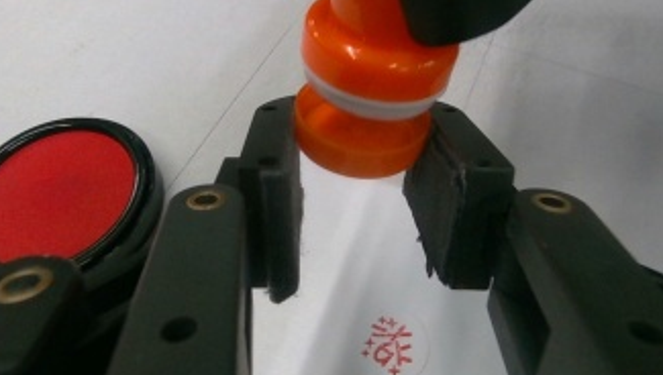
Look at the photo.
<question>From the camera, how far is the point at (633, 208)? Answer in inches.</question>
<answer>6.5 in</answer>
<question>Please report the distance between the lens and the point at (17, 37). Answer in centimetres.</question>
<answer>21.4 cm</answer>
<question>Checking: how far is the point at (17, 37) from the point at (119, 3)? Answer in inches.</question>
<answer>2.0 in</answer>
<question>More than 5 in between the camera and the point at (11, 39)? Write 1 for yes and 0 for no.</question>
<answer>1</answer>
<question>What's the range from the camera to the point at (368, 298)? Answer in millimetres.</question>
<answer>147 mm</answer>
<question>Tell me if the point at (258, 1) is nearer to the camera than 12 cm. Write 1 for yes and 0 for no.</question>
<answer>0</answer>
